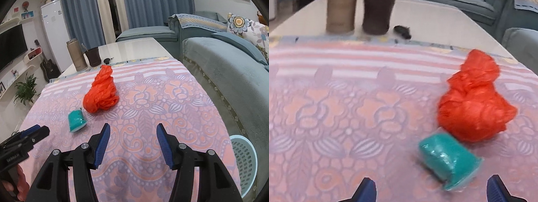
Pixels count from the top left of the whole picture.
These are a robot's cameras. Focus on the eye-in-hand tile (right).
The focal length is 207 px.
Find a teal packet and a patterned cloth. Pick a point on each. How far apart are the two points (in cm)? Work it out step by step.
Teal packet: pixel (448, 157), depth ~ 18.8 cm
Patterned cloth: pixel (297, 123), depth ~ 20.1 cm
Difference in the image plane ~ 17.2 cm
Depth difference = 20.1 - 18.8 = 1.3 cm
Distance = sqrt(difference in the image plane**2 + depth difference**2) = sqrt(17.2**2 + 1.3**2) = 17.2 cm
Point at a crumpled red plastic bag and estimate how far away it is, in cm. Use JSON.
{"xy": [474, 100], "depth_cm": 22.7}
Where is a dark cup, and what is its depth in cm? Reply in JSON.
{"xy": [376, 13], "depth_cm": 40.7}
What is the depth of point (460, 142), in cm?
24.0
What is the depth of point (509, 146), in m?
0.256
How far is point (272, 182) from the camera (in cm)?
14.5
